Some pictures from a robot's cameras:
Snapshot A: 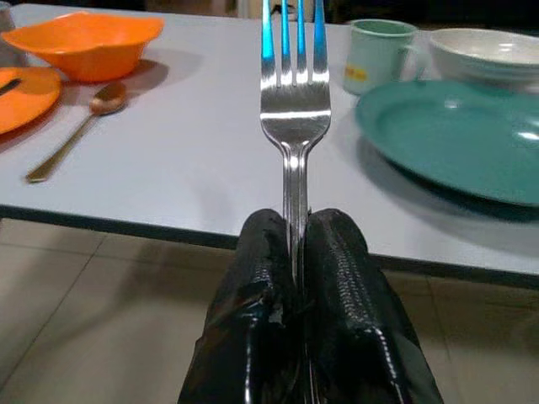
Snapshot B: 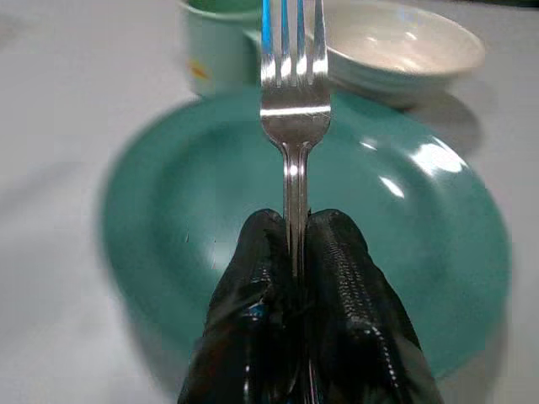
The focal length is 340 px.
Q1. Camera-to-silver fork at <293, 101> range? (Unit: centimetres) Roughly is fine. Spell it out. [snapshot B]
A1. twelve centimetres

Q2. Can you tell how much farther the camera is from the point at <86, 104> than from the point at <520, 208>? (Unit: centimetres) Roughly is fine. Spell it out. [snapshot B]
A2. five centimetres

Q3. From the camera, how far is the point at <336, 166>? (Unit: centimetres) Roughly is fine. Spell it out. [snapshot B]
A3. twenty-five centimetres

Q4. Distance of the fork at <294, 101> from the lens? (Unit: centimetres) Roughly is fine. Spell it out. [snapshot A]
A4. twelve centimetres

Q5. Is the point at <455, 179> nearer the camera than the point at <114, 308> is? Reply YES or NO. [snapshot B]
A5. NO

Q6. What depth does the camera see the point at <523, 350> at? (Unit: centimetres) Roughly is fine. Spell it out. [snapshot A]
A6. eighty-eight centimetres

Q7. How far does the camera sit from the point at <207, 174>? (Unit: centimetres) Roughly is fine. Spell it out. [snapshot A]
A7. thirty-two centimetres

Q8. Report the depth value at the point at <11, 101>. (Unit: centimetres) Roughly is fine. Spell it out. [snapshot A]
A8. forty centimetres

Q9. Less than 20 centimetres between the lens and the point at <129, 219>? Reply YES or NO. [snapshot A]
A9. NO

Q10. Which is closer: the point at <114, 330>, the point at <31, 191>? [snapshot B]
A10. the point at <114, 330>

